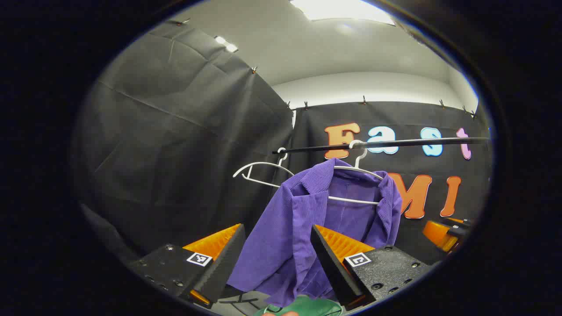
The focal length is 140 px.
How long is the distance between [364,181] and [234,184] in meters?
0.612

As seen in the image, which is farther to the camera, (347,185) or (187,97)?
(187,97)

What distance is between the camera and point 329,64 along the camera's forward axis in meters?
1.883

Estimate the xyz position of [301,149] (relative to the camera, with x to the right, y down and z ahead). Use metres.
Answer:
(0.081, -0.046, 0.534)

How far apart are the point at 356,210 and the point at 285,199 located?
21.3cm

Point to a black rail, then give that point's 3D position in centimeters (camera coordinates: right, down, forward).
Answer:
(395, 144), at (30.5, -4.9, 28.0)

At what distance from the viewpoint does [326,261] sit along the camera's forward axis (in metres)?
0.075

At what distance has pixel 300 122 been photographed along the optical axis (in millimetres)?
1231

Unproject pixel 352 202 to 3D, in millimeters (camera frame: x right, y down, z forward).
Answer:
(194, 128, 328)

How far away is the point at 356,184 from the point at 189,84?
81.2 centimetres

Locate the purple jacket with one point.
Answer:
(303, 219)

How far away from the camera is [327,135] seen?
101.3 cm

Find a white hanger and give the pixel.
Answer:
(358, 169)

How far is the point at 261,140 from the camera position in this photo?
2.952 feet

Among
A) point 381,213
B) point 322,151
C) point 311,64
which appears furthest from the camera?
point 311,64

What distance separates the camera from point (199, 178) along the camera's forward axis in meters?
0.543

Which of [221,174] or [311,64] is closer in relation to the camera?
[221,174]

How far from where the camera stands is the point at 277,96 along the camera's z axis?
1.090 m

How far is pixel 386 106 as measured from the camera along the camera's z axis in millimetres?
795

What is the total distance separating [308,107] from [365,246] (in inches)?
54.03
